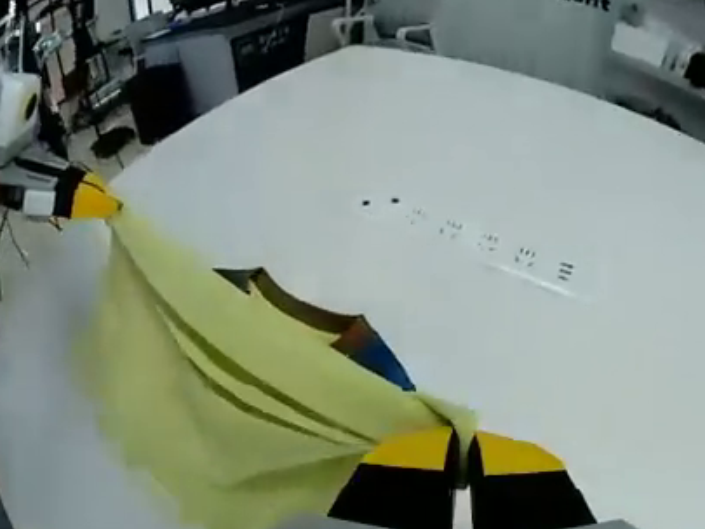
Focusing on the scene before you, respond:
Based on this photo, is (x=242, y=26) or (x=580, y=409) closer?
(x=580, y=409)

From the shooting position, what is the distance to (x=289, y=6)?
5.912 feet

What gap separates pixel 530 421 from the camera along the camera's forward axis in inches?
8.93

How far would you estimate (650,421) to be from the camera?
0.20 m

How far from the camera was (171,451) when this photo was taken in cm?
22.6

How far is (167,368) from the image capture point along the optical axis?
0.831 ft

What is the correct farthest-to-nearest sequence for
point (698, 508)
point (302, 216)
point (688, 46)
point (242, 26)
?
point (242, 26) > point (688, 46) > point (302, 216) > point (698, 508)

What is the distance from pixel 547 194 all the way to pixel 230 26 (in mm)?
1986

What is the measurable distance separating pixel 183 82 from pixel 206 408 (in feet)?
8.15

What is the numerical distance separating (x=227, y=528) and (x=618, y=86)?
2534 millimetres

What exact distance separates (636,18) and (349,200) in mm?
1916

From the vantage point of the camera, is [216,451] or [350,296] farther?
[350,296]

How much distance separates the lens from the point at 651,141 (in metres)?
0.49

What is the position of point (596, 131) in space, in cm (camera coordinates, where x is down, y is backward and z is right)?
(-24.3, -51.3, 41.5)

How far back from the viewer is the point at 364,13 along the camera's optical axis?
1974 mm

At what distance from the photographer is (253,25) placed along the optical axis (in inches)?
68.46

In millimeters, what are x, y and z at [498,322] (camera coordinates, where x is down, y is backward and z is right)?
(50, -289, 122)

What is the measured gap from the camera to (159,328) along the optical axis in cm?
26.0

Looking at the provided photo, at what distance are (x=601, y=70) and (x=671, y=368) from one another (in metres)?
2.31

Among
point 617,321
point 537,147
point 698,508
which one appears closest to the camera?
point 698,508

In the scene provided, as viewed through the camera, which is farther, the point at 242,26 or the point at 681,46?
the point at 242,26

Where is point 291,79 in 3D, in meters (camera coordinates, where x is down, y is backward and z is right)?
(-0.409, -0.750, -0.159)

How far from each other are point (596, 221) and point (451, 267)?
195 mm
